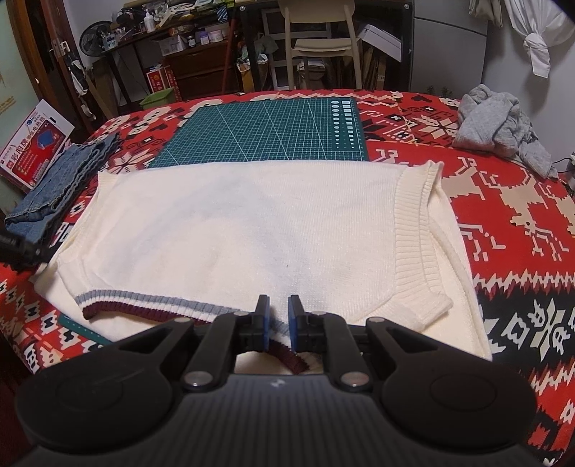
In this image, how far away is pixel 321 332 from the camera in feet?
0.296

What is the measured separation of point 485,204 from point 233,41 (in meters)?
1.737

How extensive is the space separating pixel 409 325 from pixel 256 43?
183.1 cm

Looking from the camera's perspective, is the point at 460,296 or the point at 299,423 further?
the point at 460,296

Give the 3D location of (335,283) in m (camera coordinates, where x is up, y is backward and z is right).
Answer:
(-0.032, -0.176, 0.040)

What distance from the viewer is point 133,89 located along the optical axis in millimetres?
1960

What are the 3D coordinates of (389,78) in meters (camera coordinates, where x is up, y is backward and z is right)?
(1.033, -1.413, 0.739)

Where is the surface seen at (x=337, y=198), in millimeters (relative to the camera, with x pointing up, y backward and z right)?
(32, -222, 52)

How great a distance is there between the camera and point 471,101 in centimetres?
28.4

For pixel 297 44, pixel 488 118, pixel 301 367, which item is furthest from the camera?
pixel 297 44

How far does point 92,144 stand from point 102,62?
2372mm

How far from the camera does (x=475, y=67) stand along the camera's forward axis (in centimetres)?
102.6

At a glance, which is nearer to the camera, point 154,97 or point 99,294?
point 99,294

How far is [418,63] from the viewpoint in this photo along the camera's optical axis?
1140mm

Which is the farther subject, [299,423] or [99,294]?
[99,294]

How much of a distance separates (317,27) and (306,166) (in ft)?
5.841

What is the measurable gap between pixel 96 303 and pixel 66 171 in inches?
12.43

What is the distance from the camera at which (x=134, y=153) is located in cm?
39.3

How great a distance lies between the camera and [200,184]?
26.4 cm

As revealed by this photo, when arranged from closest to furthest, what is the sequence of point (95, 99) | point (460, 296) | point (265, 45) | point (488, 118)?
point (460, 296), point (488, 118), point (265, 45), point (95, 99)

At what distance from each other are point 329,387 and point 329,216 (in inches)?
6.69

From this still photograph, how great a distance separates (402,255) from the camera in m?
0.180

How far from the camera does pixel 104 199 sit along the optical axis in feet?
0.916
